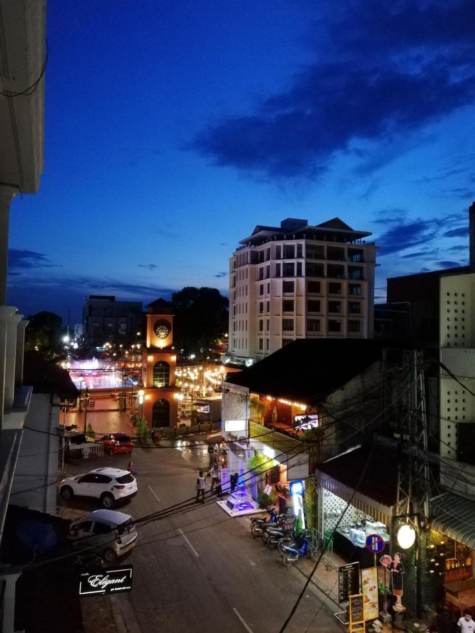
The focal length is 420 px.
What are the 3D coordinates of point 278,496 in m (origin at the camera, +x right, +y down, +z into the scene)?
(1.86, 8.30, 19.22)

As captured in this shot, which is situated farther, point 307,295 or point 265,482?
point 307,295

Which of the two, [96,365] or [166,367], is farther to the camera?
[96,365]

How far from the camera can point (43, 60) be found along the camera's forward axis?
11.7ft

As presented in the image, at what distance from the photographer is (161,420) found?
121 ft

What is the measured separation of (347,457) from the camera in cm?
1617

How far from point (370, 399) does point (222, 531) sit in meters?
8.46

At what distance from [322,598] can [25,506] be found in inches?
415

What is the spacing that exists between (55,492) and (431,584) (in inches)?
560

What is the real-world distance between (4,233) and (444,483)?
517 inches

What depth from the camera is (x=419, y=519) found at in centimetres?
1087

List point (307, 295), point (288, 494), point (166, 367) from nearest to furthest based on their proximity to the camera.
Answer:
point (288, 494) < point (166, 367) < point (307, 295)

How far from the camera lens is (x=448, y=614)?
11.2m

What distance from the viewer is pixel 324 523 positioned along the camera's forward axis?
16011 mm

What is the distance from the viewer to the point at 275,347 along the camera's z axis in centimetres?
4955

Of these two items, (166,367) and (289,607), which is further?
(166,367)

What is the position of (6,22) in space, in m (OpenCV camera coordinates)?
(-1.63, -2.08, 2.94)

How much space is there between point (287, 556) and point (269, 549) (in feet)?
4.33

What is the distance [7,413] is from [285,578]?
41.9ft

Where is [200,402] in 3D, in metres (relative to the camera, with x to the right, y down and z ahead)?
(-3.72, 8.61, 41.99)

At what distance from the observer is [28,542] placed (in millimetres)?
10498

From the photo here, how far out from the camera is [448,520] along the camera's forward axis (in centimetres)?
1094

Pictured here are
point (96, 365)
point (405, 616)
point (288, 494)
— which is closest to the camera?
point (405, 616)
